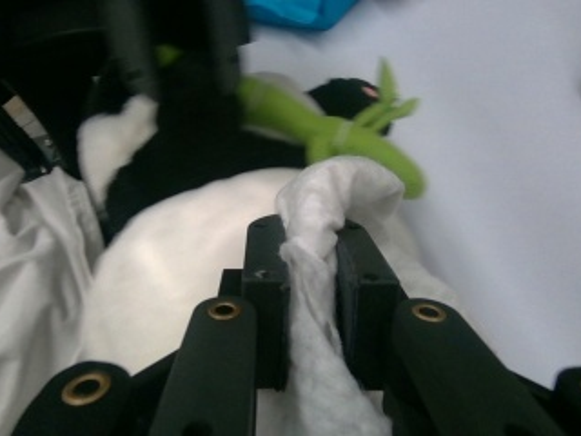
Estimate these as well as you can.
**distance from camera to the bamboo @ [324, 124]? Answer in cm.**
16.3 cm

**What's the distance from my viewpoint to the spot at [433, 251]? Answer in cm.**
24.1 cm

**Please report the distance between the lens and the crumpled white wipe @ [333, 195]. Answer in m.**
0.095 m

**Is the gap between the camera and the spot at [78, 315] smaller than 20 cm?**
No

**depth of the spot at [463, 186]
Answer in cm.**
26.7 cm

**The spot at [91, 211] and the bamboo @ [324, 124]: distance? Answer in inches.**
11.3 in

